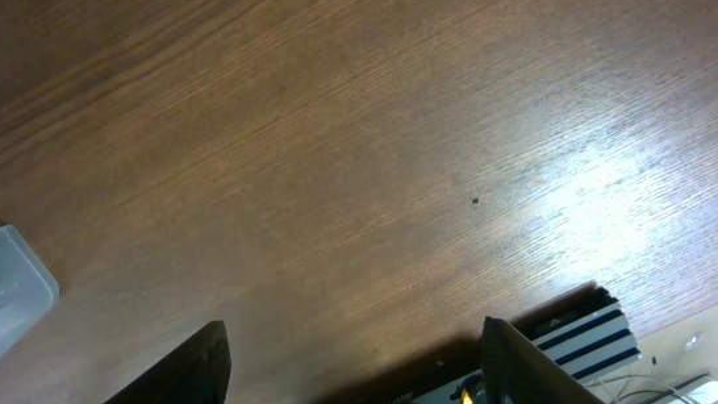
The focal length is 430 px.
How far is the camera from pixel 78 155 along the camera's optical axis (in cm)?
31.5

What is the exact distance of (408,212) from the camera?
1.104 feet

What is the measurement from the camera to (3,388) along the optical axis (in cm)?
36.9

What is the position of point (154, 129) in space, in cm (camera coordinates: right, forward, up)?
(-15.3, 31.2, 5.4)

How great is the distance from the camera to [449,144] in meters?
0.322

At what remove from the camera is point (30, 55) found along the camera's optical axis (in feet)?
0.966

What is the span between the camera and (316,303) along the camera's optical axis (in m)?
0.356

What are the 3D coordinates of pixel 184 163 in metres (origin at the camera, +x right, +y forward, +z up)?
(-0.133, 0.320, 0.029)

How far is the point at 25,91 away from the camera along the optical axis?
301mm

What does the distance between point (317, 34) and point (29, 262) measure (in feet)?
0.953

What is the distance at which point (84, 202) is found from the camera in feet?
1.068

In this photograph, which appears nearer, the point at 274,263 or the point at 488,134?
the point at 488,134

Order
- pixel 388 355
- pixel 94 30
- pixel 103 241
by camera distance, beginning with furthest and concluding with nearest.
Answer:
1. pixel 388 355
2. pixel 103 241
3. pixel 94 30

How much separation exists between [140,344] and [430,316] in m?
0.248

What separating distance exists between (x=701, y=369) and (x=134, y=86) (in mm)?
525

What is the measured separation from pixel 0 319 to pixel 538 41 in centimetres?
45.8

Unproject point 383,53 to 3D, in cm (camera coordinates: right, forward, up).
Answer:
(1.7, 30.3, 10.6)

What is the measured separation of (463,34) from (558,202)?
149 millimetres

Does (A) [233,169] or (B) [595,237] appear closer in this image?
(A) [233,169]

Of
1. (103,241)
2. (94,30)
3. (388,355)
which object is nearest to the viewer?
(94,30)

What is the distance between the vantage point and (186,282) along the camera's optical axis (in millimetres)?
347

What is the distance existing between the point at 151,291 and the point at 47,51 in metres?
0.197

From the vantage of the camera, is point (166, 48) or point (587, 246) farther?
point (587, 246)
